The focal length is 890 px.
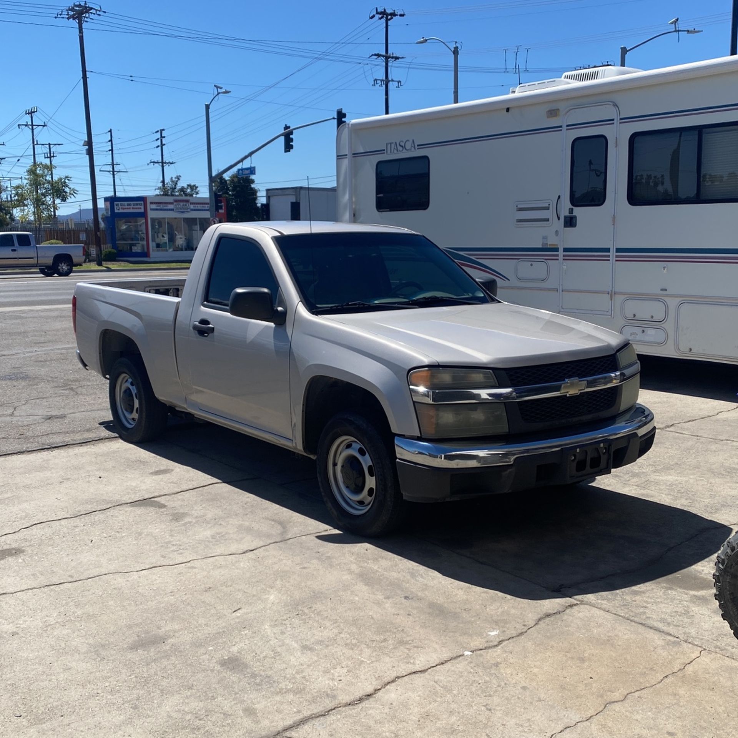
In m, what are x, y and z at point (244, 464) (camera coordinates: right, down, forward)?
(-0.97, 0.74, 6.94)

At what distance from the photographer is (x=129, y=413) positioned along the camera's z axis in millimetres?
7758

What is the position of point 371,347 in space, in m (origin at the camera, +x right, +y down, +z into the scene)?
(0.02, -0.12, 5.09)

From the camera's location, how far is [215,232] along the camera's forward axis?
675 cm

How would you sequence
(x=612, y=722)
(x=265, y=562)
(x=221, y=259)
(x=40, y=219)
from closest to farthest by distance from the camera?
(x=612, y=722) < (x=265, y=562) < (x=221, y=259) < (x=40, y=219)

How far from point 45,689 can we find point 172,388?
3.52 meters

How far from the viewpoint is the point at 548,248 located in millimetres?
10602

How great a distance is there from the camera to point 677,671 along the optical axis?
12.1 ft

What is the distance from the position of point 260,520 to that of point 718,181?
6229 millimetres

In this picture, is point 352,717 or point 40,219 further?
point 40,219

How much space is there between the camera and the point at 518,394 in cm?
480

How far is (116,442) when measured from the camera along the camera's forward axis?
25.4 ft

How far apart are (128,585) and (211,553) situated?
562mm

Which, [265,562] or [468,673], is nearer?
[468,673]

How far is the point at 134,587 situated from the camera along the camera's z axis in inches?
182

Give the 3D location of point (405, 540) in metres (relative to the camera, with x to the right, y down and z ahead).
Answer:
(0.22, 1.01, 5.26)

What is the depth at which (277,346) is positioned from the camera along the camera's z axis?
18.8 ft

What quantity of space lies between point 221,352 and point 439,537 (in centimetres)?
203

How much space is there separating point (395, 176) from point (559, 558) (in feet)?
27.1

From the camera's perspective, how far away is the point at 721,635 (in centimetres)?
405

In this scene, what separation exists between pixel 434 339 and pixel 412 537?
3.94 ft

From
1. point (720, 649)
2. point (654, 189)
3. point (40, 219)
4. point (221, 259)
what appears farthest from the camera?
point (40, 219)

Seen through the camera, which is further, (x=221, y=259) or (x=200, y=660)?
(x=221, y=259)
